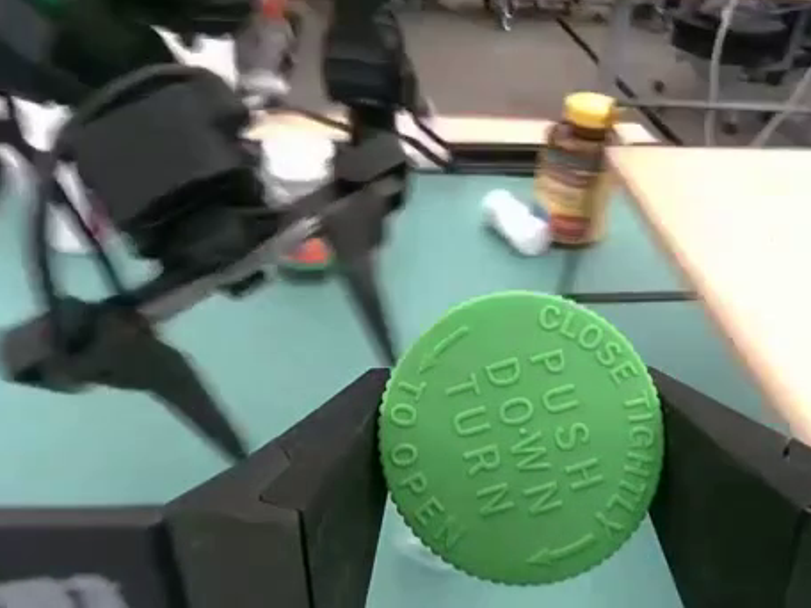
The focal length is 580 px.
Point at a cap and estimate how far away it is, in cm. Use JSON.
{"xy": [521, 424], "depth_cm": 8.7}
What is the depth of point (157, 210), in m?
0.202
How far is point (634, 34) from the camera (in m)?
3.794
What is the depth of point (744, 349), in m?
0.258
